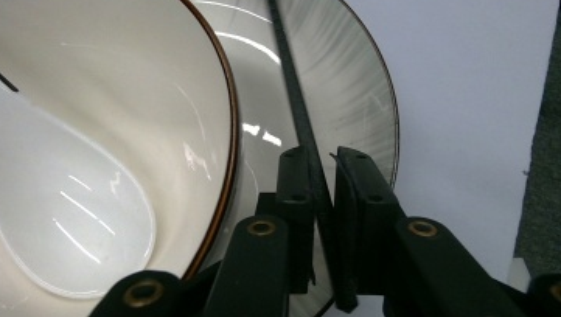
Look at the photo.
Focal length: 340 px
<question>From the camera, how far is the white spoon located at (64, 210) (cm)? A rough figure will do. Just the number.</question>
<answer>11</answer>
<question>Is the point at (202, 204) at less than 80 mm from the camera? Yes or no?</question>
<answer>no</answer>
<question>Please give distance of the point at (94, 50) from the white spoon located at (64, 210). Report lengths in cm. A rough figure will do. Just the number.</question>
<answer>5</answer>
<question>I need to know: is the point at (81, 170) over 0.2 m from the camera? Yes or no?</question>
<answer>no</answer>
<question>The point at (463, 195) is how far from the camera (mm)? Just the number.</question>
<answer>144</answer>
